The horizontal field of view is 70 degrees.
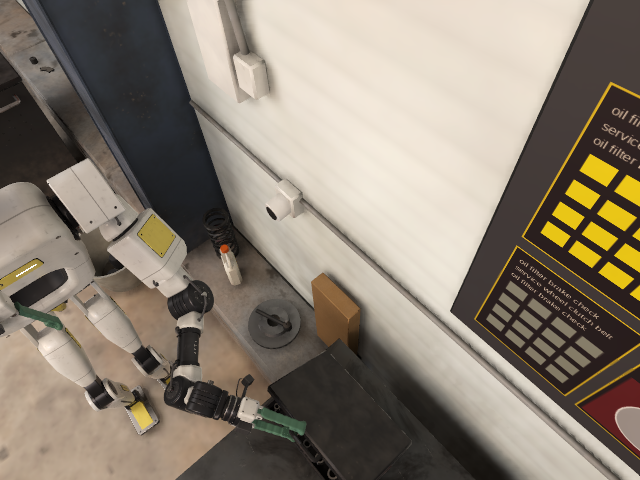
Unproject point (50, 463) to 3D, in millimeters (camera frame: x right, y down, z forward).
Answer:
(-1248, 1035, 2107)

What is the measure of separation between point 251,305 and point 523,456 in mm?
1282

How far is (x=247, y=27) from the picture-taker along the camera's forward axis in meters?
1.095

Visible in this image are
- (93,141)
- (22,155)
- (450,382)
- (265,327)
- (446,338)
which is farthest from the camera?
(93,141)

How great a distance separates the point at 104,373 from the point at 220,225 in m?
1.030

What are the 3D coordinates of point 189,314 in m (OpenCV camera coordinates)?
(-0.370, 0.211, 1.292)

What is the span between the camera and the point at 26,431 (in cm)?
219.1

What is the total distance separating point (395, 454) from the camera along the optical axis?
3.973ft

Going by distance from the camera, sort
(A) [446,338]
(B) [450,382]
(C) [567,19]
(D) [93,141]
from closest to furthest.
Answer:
(C) [567,19] → (A) [446,338] → (B) [450,382] → (D) [93,141]

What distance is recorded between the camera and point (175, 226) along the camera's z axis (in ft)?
7.043

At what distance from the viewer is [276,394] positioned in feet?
4.084

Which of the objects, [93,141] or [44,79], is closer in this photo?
[93,141]

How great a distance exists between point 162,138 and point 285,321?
2.973ft

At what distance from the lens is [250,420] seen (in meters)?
1.119

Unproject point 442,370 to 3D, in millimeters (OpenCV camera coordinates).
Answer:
(373, 398, 1387)

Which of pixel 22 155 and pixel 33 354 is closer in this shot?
pixel 33 354

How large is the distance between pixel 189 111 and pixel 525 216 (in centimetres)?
143.3

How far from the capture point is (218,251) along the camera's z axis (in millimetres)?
2330

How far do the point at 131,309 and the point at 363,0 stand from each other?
2.249 meters

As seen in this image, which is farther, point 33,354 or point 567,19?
point 33,354

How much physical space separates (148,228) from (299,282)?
0.934 metres

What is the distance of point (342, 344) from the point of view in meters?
1.493

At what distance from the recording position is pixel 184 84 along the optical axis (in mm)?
1694
